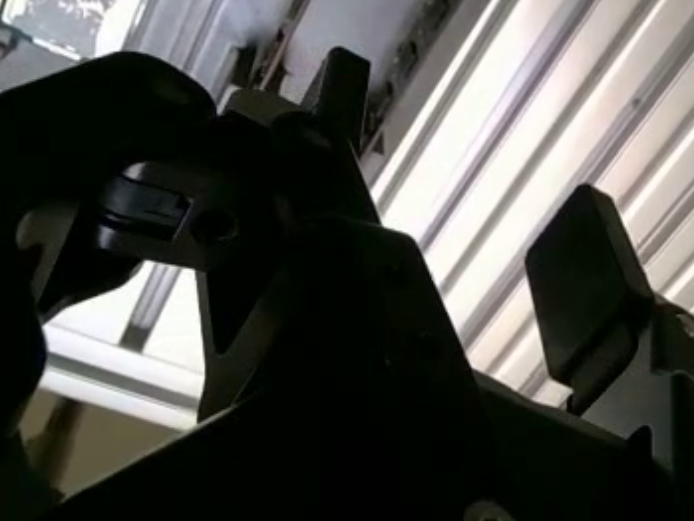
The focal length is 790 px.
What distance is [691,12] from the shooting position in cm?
23.4

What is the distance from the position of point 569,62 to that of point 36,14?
6.33 inches

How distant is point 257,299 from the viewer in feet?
0.347

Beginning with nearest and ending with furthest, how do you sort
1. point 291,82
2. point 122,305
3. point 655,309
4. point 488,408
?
1. point 488,408
2. point 655,309
3. point 291,82
4. point 122,305

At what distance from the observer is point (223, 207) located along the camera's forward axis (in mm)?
105

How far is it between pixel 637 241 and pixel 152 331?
0.191 m

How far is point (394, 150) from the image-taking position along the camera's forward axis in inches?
10.31

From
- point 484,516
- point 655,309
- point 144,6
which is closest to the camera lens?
point 484,516

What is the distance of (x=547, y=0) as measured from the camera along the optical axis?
0.234 meters

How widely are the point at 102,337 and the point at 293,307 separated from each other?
0.248 metres

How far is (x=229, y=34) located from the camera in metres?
0.236

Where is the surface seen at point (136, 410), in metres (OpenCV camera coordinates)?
(-0.088, 0.062, 0.349)

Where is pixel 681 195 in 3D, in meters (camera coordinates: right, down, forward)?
(0.122, -0.023, 0.276)

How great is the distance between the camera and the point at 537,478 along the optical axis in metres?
0.079

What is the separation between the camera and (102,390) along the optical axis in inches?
13.46

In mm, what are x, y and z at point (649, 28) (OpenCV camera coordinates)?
(97, -74, 238)

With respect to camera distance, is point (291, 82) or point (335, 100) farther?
point (291, 82)

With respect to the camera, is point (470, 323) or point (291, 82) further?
point (470, 323)

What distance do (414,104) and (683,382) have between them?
6.58 inches

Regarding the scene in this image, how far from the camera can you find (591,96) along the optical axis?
253mm

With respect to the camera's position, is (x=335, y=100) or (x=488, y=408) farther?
(x=335, y=100)

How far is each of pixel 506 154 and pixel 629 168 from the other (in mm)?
45

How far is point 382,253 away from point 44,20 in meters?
0.172
